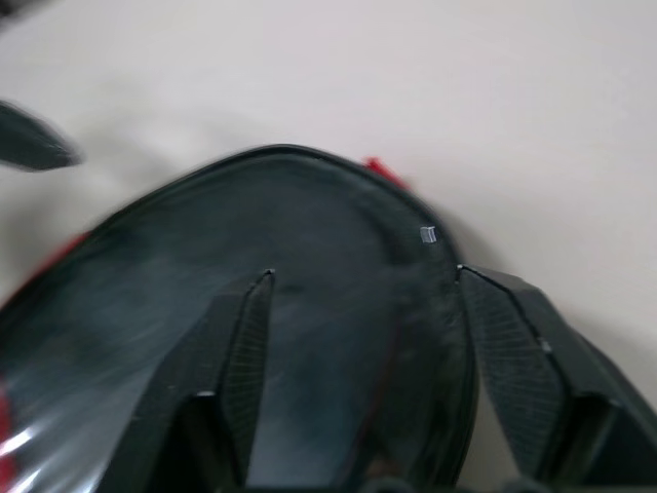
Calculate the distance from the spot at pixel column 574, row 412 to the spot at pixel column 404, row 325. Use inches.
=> 2.3
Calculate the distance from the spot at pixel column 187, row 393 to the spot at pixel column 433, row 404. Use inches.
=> 2.6
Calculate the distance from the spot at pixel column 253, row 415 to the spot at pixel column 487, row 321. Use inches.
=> 2.0
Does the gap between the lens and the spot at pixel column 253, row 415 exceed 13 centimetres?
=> no
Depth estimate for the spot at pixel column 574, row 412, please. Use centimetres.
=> 6.1
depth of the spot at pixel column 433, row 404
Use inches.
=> 4.1
